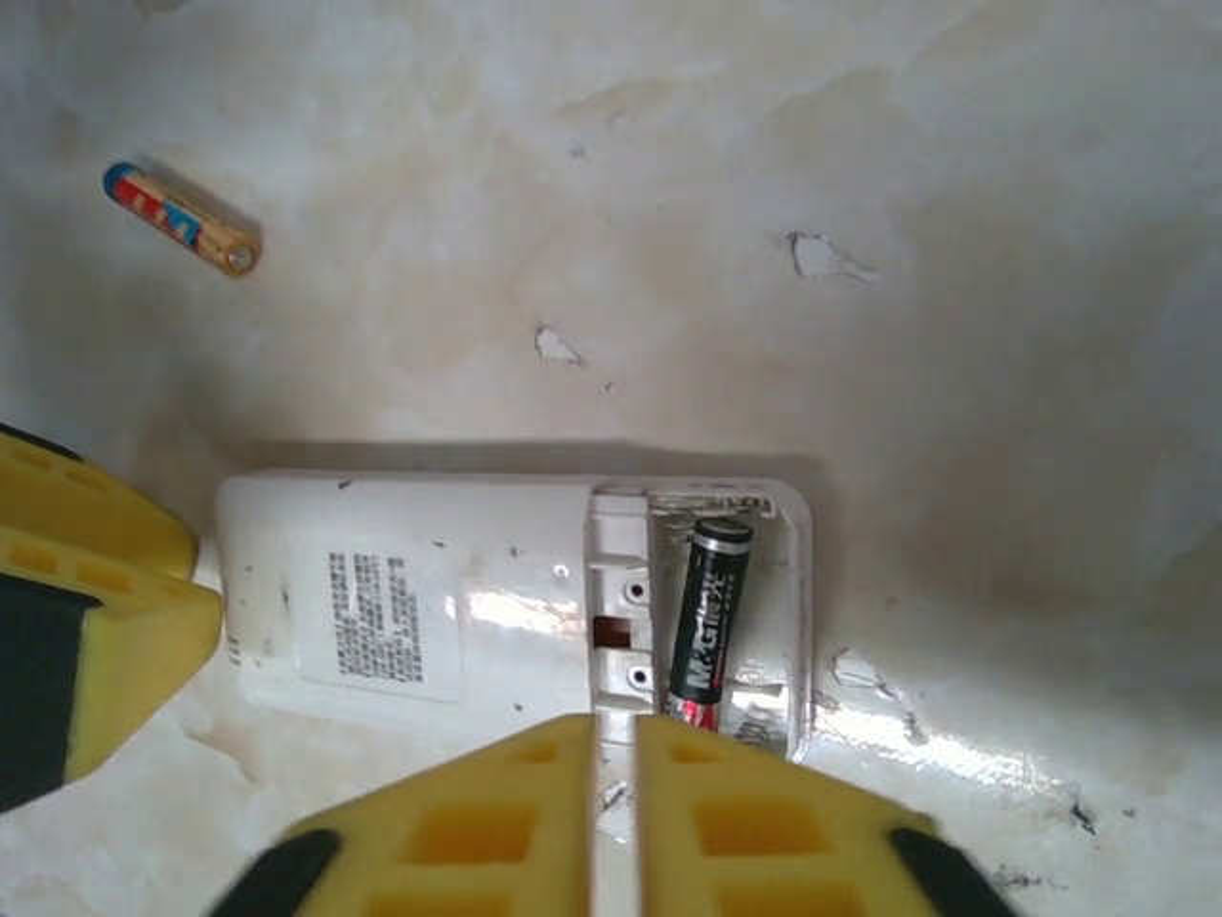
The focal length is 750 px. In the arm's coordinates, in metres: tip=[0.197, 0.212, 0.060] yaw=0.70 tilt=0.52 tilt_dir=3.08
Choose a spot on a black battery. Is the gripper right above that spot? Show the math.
Black battery: pixel (718, 558)
Where the gripper would land: (699, 652)
Offset right in the image: about 0.003 m
Offset up in the image: about 0.017 m
Image right, in the arm's axes = (cos(yaw), sin(yaw)) = (cos(0.70), sin(0.70)) = (0.765, 0.644)
Image up, in the arm's axes = (-sin(yaw), cos(yaw)) = (-0.644, 0.765)
Move = offset right * image right + offset up * image up = 0.003 * (0.765, 0.644) + 0.017 * (-0.644, 0.765) = (-0.009, 0.015) m
Goal = tip + move = (0.197, 0.212) + (-0.009, 0.015) = (0.188, 0.227) m
Length of the move = sqrt((-0.009)^2 + 0.015^2) = 0.017 m
Lined up (within 0.02 m)? 0.017 < 0.02, so yes
